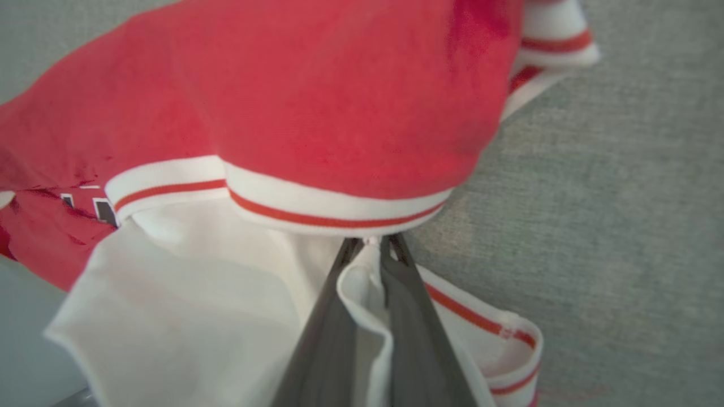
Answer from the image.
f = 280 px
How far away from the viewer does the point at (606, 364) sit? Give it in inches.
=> 3.3in
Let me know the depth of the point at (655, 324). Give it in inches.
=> 3.0in
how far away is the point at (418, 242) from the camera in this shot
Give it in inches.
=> 3.8in
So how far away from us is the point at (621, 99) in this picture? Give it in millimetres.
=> 73mm
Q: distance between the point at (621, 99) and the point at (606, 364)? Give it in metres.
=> 0.079m
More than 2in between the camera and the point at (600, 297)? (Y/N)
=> Y
